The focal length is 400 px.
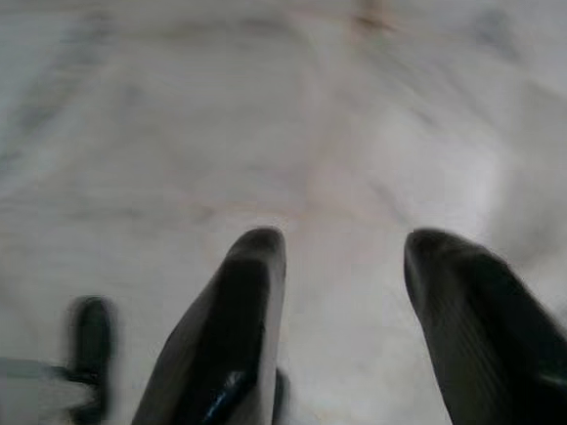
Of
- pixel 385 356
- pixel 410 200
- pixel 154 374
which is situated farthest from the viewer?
pixel 410 200

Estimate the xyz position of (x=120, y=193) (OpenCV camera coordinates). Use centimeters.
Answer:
(-35.1, -4.0, 85.5)

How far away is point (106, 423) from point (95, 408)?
0.035 meters

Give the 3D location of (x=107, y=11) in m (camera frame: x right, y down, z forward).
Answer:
(-0.407, -0.465, 0.913)

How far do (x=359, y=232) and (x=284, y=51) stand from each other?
45.1 cm

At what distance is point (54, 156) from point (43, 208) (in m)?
0.117

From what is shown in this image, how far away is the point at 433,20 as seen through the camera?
903 millimetres

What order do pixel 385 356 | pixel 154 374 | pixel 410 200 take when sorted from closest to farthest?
pixel 154 374 → pixel 385 356 → pixel 410 200

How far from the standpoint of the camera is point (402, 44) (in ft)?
2.938

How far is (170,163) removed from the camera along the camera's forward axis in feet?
2.837

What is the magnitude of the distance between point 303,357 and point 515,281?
657mm

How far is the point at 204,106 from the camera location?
0.883 metres

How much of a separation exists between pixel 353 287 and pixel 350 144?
1.028 feet

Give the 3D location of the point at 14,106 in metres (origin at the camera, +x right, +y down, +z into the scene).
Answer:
(-0.604, -0.239, 0.889)

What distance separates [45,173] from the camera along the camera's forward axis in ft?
2.848

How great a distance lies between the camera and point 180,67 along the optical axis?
0.895m

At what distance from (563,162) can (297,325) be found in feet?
2.255

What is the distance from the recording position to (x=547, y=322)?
0.061 meters

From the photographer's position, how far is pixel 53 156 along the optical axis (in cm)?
87.3

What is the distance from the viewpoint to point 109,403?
2.185ft

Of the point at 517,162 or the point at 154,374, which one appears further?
the point at 517,162

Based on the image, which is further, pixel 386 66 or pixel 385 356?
pixel 386 66

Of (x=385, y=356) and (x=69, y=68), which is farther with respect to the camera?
(x=69, y=68)
